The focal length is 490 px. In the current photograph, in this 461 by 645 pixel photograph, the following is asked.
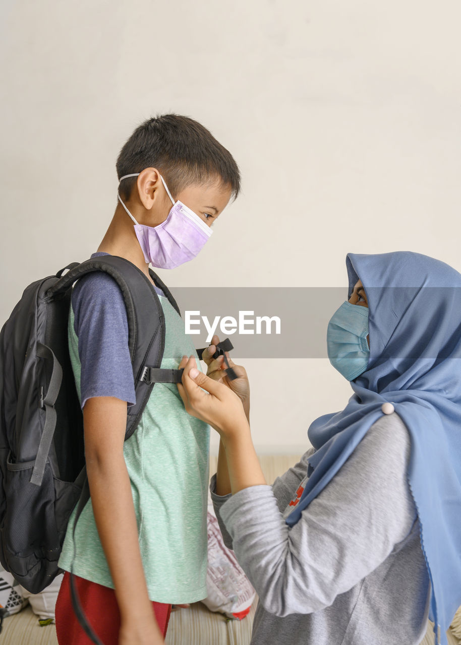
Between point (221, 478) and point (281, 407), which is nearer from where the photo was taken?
point (221, 478)

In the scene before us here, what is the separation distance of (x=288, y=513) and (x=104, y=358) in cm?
57

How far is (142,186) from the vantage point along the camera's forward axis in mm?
942

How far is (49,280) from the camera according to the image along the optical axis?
0.87 m

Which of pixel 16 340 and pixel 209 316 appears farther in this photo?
pixel 209 316

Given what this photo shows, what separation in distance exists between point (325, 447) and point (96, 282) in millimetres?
532

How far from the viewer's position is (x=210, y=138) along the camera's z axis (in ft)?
3.31

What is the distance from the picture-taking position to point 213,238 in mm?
2031

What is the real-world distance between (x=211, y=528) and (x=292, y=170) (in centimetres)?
146

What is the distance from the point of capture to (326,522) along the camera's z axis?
2.55 ft

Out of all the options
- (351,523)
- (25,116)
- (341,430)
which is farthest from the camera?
(25,116)

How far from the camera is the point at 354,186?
6.78 feet

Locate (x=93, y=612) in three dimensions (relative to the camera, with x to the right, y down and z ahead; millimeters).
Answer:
(-220, 467, 781)

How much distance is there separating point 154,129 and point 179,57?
1.19 meters

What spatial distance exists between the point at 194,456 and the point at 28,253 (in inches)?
56.7

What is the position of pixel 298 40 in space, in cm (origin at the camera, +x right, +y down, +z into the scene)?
(28, -116, 199)

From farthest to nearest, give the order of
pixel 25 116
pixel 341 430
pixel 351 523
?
1. pixel 25 116
2. pixel 341 430
3. pixel 351 523

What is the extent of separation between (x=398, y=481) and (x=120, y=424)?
1.44 ft

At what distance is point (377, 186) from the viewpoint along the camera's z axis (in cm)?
207

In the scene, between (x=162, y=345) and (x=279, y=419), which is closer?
(x=162, y=345)

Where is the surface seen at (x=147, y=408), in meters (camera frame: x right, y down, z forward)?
(-0.15, 0.15, 0.87)

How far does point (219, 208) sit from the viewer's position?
102 cm

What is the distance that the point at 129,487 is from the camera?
76 cm
